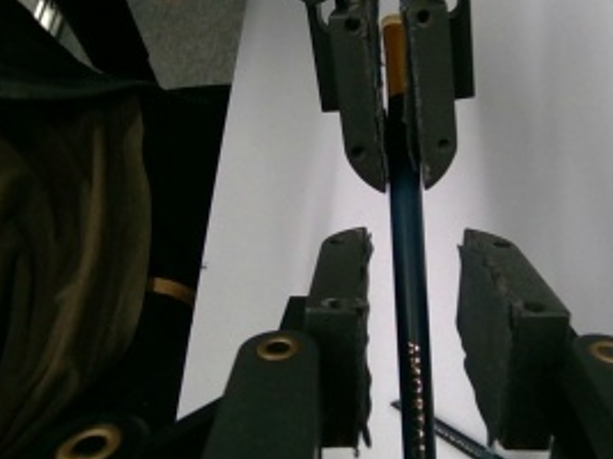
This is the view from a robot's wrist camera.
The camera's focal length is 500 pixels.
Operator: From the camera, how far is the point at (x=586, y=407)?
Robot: 6.2 cm.
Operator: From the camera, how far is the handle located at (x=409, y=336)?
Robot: 10.9 cm.
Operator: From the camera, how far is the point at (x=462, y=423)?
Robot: 19.2 cm.
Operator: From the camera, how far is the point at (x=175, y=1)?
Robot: 121.5 cm.
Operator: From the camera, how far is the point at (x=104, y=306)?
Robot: 34.2 cm.
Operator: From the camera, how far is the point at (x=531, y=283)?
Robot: 8.1 cm.
